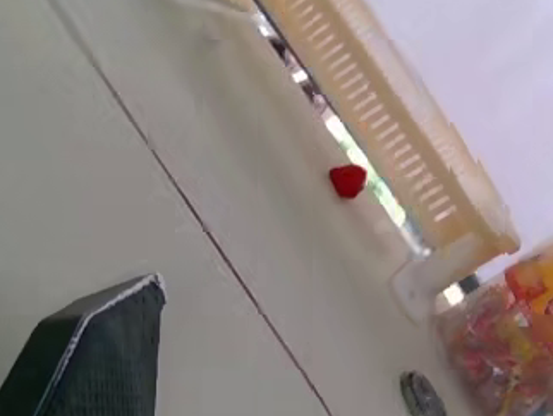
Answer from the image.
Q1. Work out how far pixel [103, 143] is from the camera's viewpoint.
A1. 25.8 cm

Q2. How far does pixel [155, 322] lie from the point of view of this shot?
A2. 10.6 cm

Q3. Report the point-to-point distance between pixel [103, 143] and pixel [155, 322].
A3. 16.4 cm

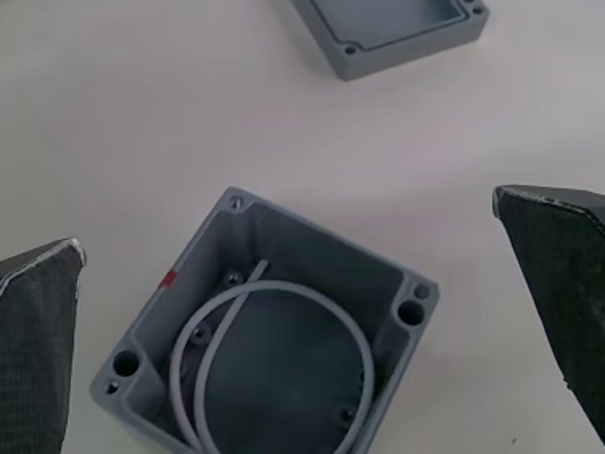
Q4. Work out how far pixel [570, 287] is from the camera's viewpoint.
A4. 8.6 cm

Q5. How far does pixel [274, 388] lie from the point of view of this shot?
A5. 19.7 cm

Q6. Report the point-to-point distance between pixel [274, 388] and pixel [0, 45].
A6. 19.5 cm

